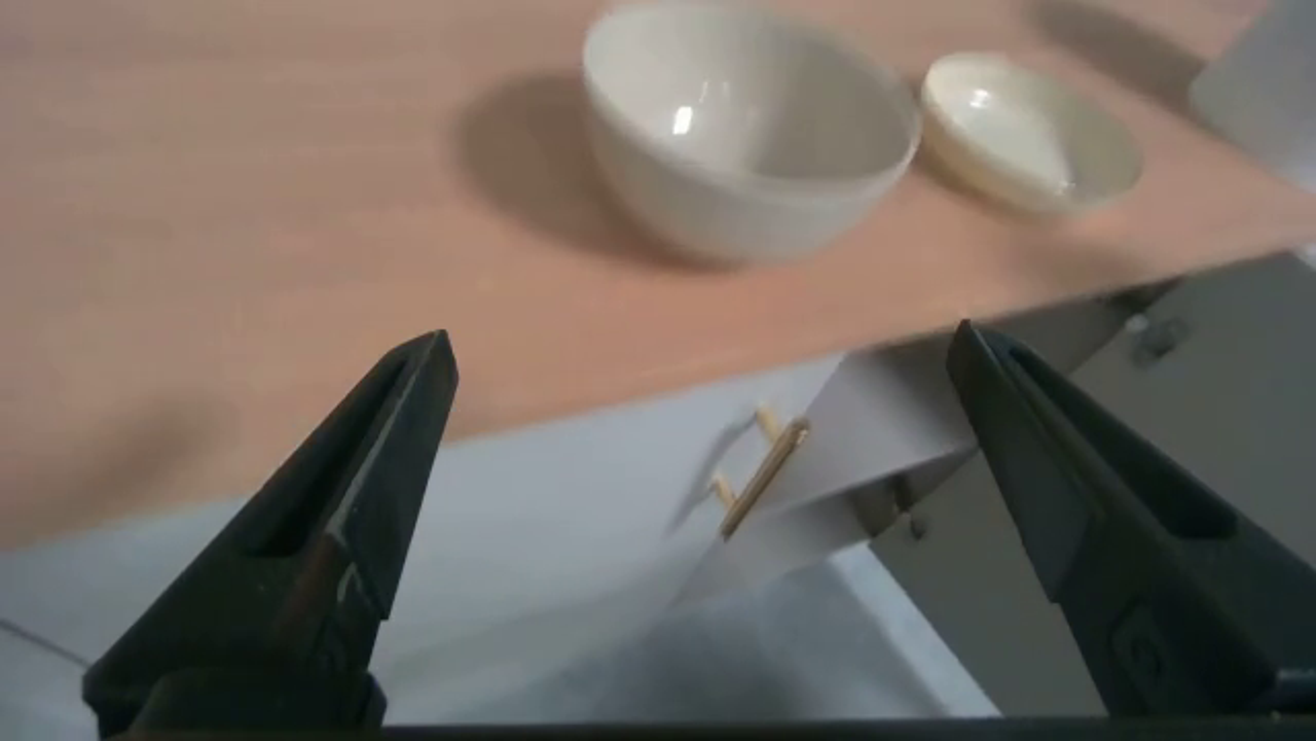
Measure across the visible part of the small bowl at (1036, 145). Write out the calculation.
Physical span ≈ 13.7 cm
Edge pixels: (924, 89), (1127, 190)
Span in the image = √((1127 - 924)² + (190 - 89)²) = 227 px
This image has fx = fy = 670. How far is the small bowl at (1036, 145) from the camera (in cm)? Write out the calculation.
Distance = focal length × physical span / span in the image = 670 × 13.7 / 227 = 40.4 cm
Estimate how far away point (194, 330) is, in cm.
20.6
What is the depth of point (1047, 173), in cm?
42.9
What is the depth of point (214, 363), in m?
0.200
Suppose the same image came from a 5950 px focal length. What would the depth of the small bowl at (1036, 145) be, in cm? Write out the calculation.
Distance = focal length × physical span / span in the image = 5950 × 13.7 / 227 = 359.1 cm
